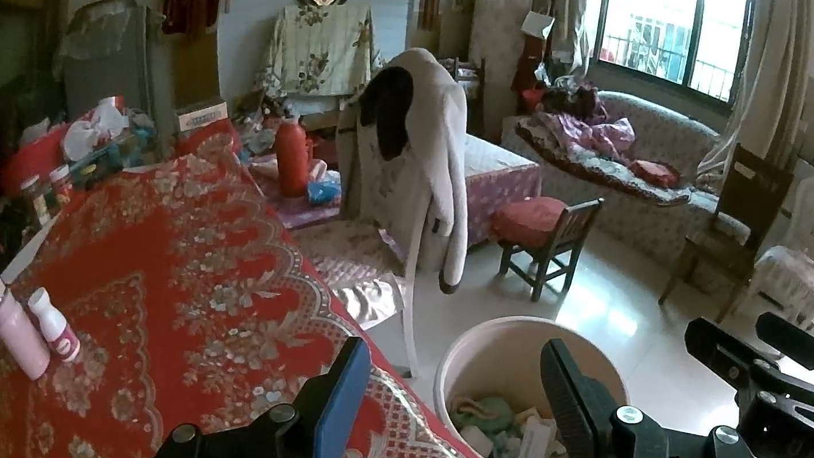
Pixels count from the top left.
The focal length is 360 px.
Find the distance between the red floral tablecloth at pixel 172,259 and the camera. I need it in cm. About 47.3 centimetres from the camera.
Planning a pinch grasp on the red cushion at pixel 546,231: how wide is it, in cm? About 27.0 centimetres across.
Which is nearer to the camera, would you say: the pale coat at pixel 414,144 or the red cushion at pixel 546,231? That would be the pale coat.
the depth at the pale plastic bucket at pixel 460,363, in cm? Estimated at 49.6 centimetres.
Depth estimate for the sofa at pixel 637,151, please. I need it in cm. It's roughly 248.0 centimetres from the lens.
